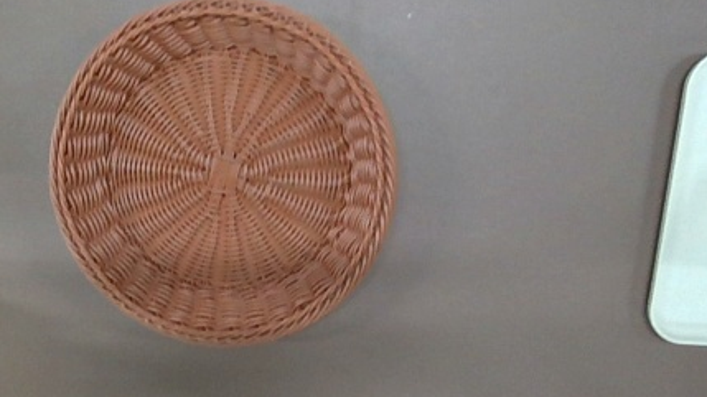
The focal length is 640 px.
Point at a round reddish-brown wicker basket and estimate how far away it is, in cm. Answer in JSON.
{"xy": [223, 147], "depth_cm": 57.0}
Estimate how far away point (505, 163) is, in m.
0.576
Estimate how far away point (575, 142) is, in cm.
56.9
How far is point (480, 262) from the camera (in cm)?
59.3
